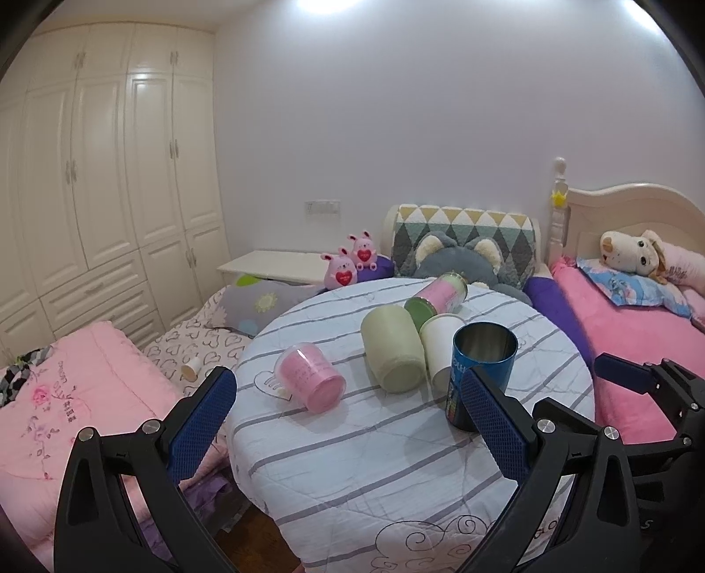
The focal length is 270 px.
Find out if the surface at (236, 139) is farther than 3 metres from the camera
nope
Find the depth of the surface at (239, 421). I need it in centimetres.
28 centimetres
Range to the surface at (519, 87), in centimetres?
80 centimetres
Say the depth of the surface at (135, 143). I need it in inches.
45 inches
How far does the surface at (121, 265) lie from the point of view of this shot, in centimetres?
127 centimetres
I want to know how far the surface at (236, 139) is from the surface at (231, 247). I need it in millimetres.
868 millimetres
